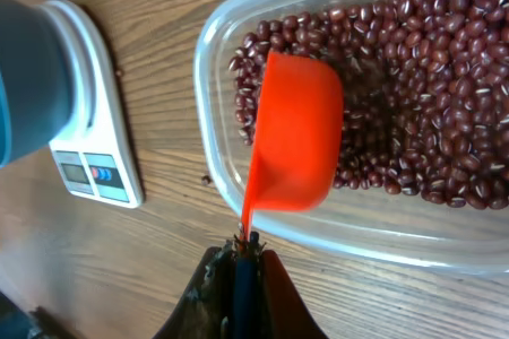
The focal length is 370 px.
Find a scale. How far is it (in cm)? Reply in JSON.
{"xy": [91, 142], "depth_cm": 38.2}
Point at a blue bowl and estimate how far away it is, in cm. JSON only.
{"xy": [5, 75], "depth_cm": 28.0}
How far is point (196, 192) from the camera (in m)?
0.328
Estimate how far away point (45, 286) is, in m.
0.675
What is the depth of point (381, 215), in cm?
22.0
